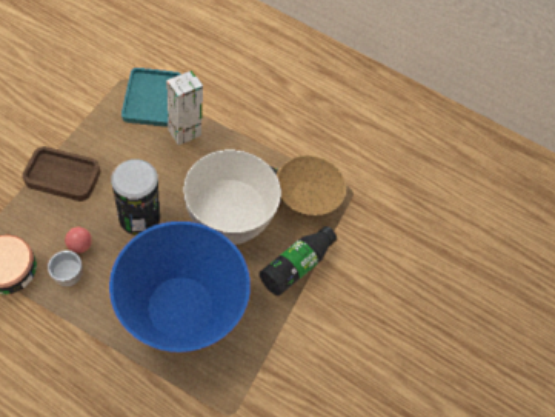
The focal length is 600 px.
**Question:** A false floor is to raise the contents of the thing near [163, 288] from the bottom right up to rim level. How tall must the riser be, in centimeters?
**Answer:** 9.1 centimetres

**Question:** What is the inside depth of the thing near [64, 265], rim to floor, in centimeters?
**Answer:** 2.3 centimetres

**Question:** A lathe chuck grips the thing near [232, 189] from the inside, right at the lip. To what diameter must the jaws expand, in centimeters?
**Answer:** 14.5 centimetres

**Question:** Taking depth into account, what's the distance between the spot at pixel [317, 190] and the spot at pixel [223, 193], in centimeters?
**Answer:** 15.8 centimetres

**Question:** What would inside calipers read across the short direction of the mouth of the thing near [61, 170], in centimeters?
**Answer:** 6.2 centimetres

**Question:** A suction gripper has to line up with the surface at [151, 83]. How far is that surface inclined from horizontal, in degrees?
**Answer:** 0 degrees

